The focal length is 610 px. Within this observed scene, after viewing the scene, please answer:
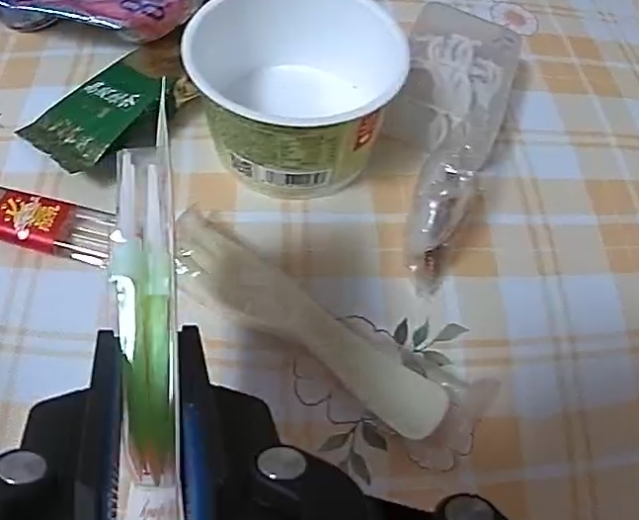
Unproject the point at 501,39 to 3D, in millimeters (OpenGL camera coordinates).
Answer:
(100, 109, -294)

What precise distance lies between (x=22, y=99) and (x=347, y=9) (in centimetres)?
16.3

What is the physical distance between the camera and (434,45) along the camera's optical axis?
290 millimetres

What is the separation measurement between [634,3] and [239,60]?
290 millimetres

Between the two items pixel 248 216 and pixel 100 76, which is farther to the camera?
pixel 100 76

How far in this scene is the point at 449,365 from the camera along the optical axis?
217 mm

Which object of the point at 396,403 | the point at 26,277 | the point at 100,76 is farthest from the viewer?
the point at 100,76

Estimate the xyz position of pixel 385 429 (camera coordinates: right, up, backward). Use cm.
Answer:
(2.5, -5.7, -20.4)

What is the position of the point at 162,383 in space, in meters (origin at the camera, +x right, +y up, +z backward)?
(-0.028, -0.023, -0.107)

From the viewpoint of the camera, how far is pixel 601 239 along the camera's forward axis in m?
0.251

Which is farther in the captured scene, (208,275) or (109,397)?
(208,275)

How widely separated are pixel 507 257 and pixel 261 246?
0.101 meters

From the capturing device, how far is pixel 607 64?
0.314 meters

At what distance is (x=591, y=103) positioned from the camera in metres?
0.295

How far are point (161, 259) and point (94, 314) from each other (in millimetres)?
111

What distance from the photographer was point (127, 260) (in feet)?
0.376

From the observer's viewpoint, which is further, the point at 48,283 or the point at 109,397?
the point at 48,283

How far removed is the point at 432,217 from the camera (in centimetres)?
22.9

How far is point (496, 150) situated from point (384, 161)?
5.5cm

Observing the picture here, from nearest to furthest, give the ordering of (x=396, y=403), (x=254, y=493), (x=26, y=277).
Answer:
(x=254, y=493), (x=396, y=403), (x=26, y=277)

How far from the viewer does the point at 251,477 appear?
0.272 feet

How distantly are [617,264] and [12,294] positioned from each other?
253mm

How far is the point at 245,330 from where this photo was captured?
21.7 cm
